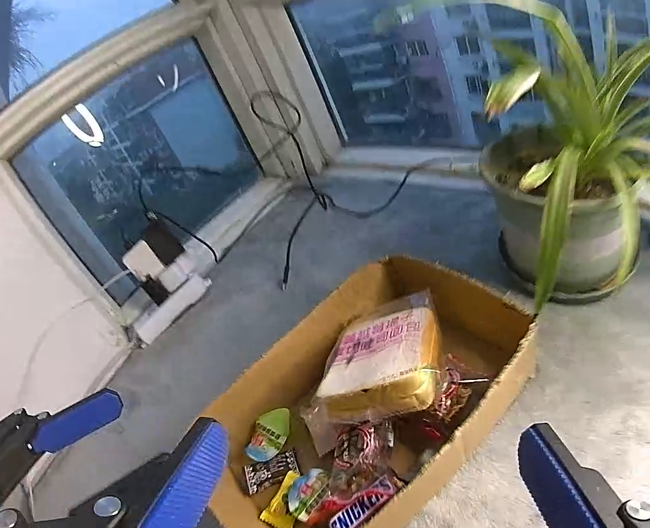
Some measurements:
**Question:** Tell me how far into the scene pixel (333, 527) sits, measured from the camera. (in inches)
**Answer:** 9.0

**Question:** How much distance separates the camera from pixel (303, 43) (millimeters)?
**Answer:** 606

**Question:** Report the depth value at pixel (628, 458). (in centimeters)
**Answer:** 19.8

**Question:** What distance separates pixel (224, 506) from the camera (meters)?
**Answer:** 0.252

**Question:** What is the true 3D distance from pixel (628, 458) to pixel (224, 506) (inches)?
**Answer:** 11.9

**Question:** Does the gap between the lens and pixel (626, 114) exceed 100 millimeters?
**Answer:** Yes

